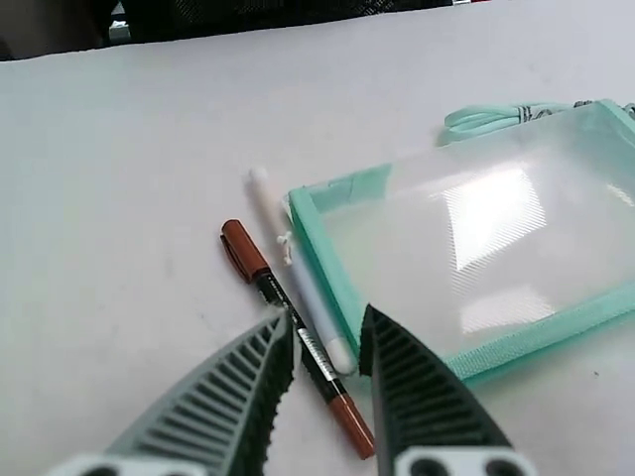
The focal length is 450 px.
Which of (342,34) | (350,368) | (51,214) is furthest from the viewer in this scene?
(342,34)

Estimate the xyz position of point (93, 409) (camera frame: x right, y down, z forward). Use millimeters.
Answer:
(-100, 75, 199)

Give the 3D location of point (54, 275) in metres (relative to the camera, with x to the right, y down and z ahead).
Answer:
(-0.145, 0.019, 0.247)

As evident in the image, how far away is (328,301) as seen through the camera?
0.705 ft

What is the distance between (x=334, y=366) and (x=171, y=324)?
85 mm

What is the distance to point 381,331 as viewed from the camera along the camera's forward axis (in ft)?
0.395

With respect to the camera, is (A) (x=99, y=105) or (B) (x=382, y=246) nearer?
(B) (x=382, y=246)

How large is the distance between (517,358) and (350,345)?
0.249 ft

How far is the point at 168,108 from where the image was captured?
340mm

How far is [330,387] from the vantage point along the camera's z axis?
7.53 inches

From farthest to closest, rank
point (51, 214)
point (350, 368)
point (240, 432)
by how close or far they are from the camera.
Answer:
point (51, 214) → point (350, 368) → point (240, 432)

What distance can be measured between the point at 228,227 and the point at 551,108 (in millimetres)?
238

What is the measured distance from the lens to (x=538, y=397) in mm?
193

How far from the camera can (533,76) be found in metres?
0.346

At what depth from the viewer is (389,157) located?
296 millimetres

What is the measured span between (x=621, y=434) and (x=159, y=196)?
0.267m

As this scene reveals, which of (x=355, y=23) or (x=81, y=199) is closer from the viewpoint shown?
(x=81, y=199)

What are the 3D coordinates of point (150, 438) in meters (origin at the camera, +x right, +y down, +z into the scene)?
(-0.031, 0.037, 0.083)

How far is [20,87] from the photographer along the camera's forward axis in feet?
1.203

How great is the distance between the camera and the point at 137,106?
1.126ft

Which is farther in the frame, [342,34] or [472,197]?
[342,34]

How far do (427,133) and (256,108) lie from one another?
0.415 ft

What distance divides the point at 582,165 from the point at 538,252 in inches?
3.27
